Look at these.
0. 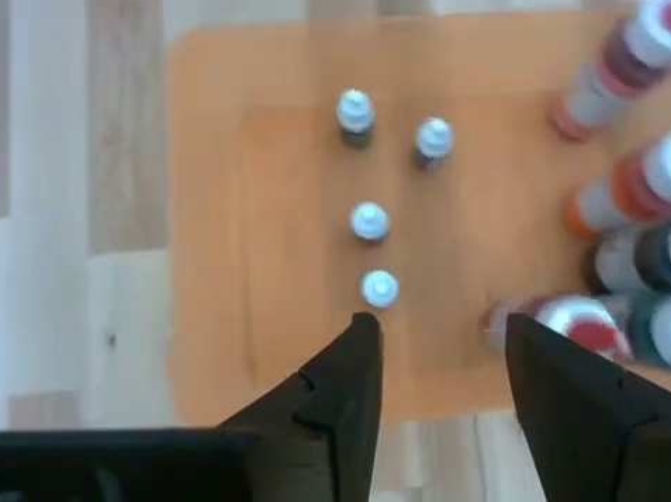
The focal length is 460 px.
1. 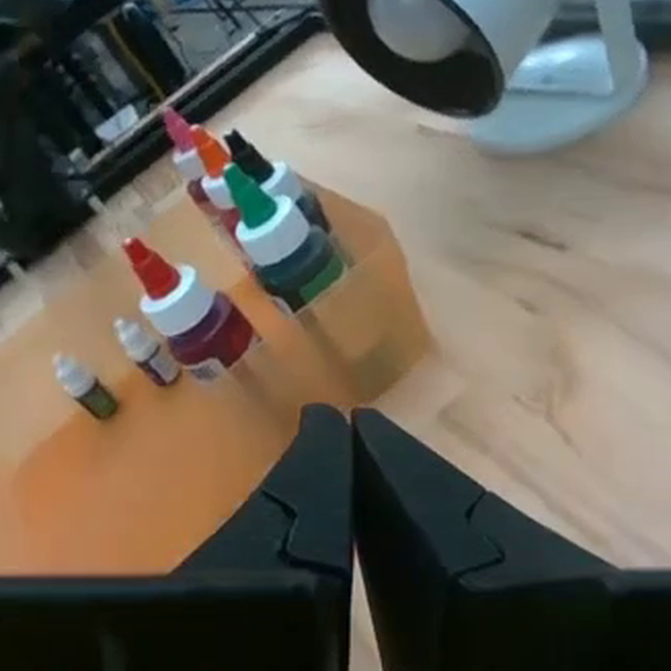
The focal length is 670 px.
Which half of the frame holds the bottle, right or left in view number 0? right
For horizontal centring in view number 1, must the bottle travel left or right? right
